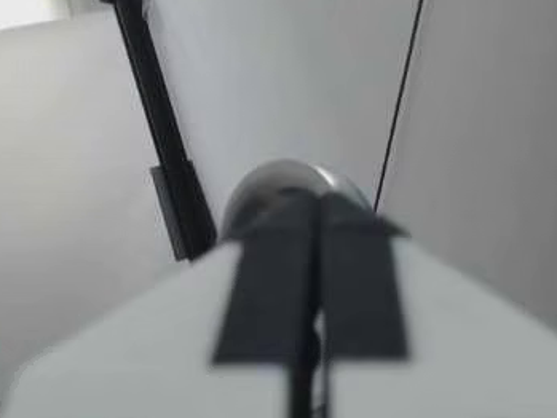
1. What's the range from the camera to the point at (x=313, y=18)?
576 mm
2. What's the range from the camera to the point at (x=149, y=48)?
777 mm
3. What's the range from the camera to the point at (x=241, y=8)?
651 mm
